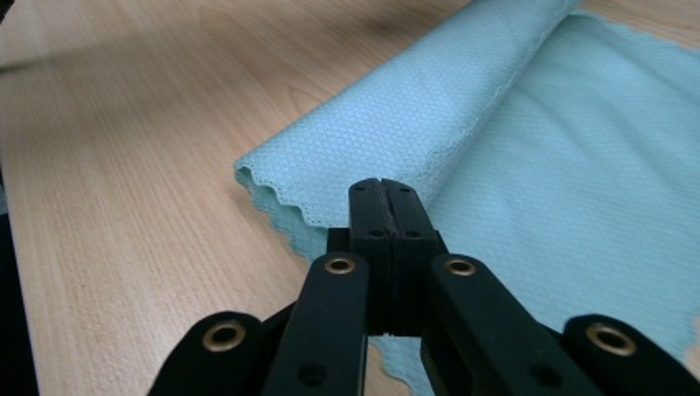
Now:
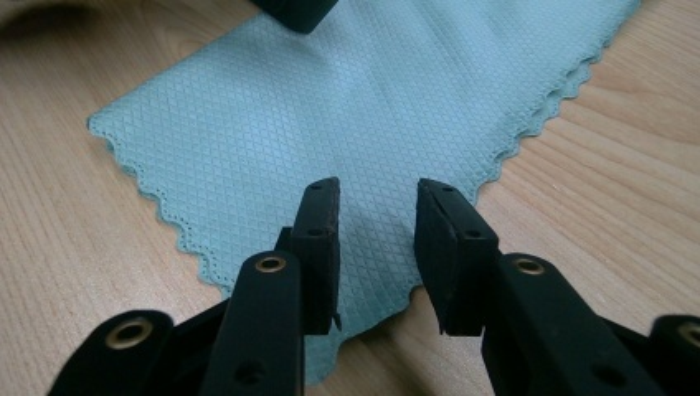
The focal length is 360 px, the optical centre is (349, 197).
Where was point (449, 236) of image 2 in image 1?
on the gripper
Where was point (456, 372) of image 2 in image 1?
out of view
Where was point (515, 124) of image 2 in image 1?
out of view
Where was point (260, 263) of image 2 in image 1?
on the gripper
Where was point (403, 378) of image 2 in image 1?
out of view
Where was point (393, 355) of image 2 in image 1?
out of view
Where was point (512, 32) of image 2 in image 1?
[673, 138]
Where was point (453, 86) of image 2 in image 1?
[628, 198]
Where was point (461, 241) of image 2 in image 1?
on the gripper
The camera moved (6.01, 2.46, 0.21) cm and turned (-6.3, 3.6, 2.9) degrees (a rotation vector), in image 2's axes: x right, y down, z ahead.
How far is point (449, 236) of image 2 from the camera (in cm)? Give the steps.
In image 1: it moves with the camera, so can't triangulate
Depth by eye ≈ 7.2 cm
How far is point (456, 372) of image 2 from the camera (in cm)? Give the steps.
In image 1: out of view, so can't triangulate
Depth by eye ≈ 9.4 cm
